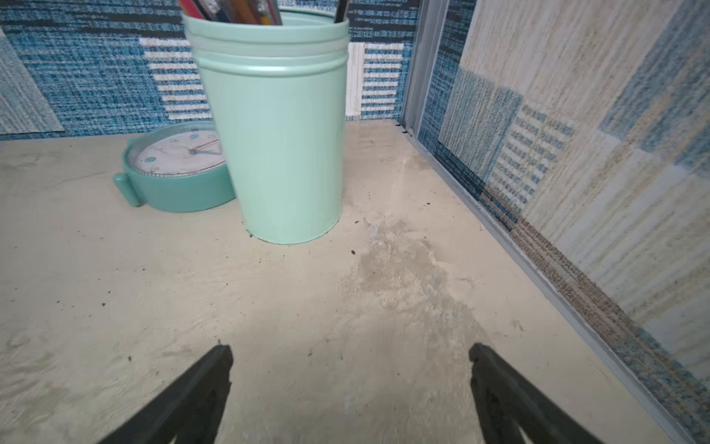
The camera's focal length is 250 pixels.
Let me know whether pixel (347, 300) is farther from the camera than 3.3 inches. Yes
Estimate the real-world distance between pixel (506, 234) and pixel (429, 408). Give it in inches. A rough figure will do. 8
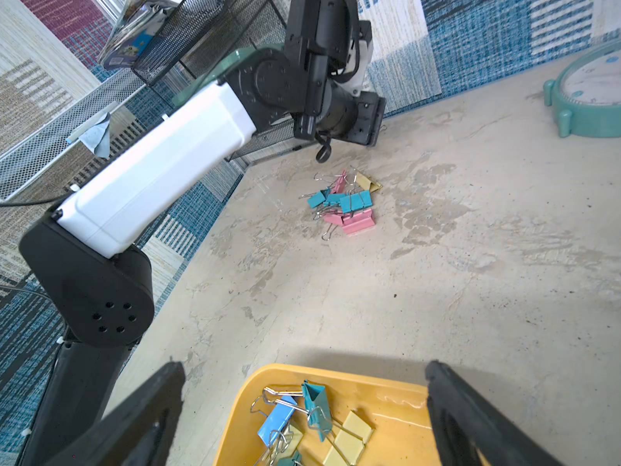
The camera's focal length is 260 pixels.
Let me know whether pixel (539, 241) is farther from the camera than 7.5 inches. Yes
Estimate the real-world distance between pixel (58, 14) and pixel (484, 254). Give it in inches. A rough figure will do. 37
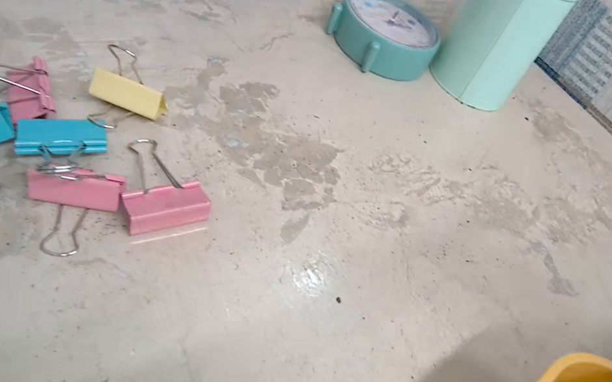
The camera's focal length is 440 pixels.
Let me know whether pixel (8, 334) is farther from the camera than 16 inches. No
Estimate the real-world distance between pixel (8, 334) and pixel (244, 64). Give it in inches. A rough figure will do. 11
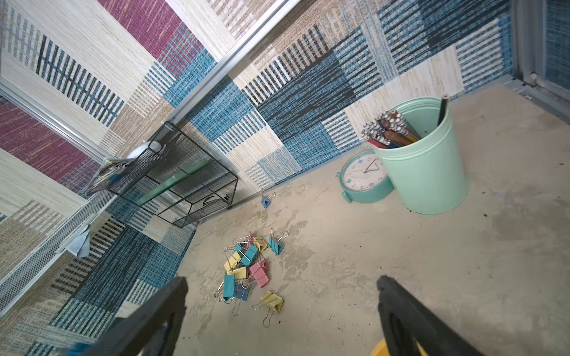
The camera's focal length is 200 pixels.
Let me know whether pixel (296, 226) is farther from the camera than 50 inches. No
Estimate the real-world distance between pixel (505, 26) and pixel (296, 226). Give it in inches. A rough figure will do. 23
